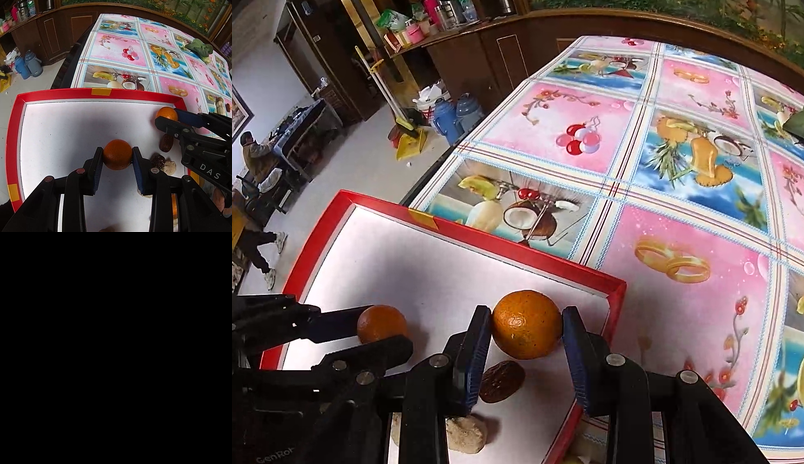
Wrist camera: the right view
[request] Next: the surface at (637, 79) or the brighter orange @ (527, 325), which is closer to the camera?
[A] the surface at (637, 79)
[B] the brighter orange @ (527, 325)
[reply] B
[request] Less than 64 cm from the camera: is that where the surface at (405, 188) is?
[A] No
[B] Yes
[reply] A
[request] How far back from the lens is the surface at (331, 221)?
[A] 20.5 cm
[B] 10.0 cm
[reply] A
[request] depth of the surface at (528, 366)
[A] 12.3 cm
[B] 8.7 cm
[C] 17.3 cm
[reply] A
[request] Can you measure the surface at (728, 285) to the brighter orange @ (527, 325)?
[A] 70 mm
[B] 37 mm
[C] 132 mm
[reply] C
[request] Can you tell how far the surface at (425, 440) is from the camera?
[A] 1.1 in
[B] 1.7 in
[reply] B
